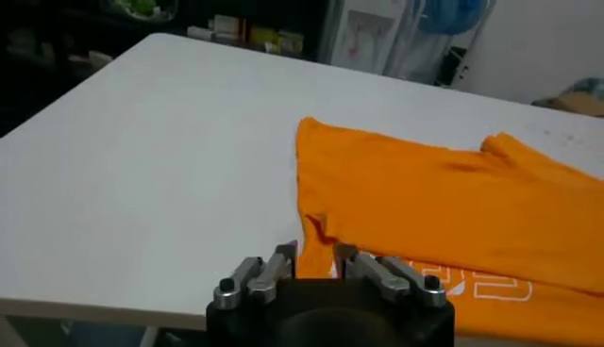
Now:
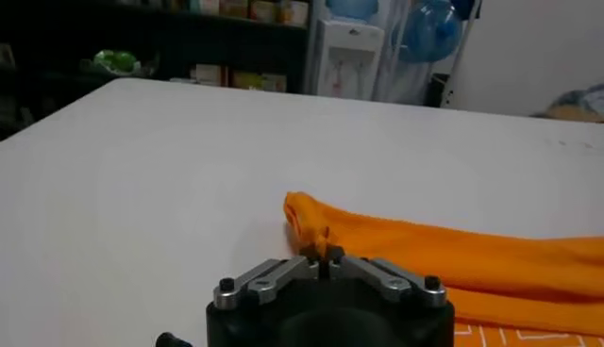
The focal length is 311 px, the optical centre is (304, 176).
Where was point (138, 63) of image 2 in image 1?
[158, 8]
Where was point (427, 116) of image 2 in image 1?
[430, 95]
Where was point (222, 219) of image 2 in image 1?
[251, 168]
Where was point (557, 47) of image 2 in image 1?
[583, 31]
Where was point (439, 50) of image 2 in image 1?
[460, 23]
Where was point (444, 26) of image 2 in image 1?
[467, 0]
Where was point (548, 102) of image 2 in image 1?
[562, 88]
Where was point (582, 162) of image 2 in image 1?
[558, 152]
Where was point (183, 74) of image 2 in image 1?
[201, 24]
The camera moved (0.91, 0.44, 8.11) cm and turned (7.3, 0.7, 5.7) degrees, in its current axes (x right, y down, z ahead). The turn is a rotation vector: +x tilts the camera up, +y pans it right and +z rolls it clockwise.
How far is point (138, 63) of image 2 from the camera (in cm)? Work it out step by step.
In image 1: (158, 8)
Lens distortion: small
With the camera's turn undone = (158, 8) rotated by (-7.3, -0.7, -5.7) degrees = (148, 70)
Parallax in x = 148 - 138 = 10 px
Pixels from centre = 148 - 304 = -156 px
Depth = (focal length * move right - pixels from centre * move ahead) / parallax = (311 * 0.91 - (-156) * 8.11) / 10 = (283.01 - (-1265.16)) / 10 = 1548.17 / 10 = 154.8 cm
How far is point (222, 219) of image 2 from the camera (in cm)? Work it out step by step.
In image 1: (251, 168)
Lens distortion: small
With the camera's turn undone = (251, 168) rotated by (-7.3, -0.7, -5.7) degrees = (248, 213)
Parallax in x = 248 - 222 = 26 px
Pixels from centre = 248 - 304 = -56 px
Depth = (focal length * move right - pixels from centre * move ahead) / parallax = (311 * 0.91 - (-56) * 8.11) / 26 = (283.01 - (-454.16)) / 26 = 737.17 / 26 = 28.4 cm
